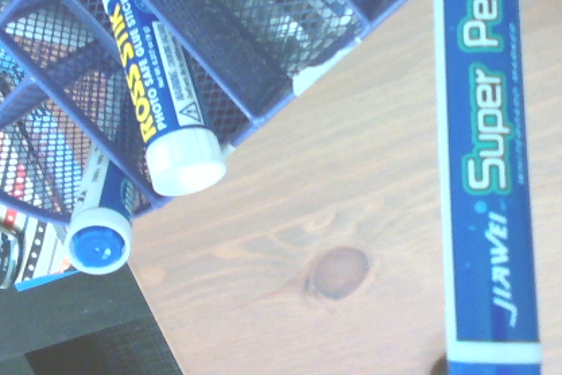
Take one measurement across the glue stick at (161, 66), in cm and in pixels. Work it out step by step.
Physical size ≈ 1.7 cm
Edge pixels: (125, 76), (184, 61)
Size in the image = √((184 − 125)² + (76 − 61)²) = 61 px
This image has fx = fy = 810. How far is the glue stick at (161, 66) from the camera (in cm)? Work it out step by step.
Depth = focal length × physical size / size in the image = 810 × 1.7 / 61 = 22.6 cm
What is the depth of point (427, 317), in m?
0.36
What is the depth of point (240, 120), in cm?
24.0
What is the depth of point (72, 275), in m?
0.77
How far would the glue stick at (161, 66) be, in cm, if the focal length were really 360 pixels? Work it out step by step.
Depth = focal length × physical size / size in the image = 360 × 1.7 / 61 = 10.0 cm
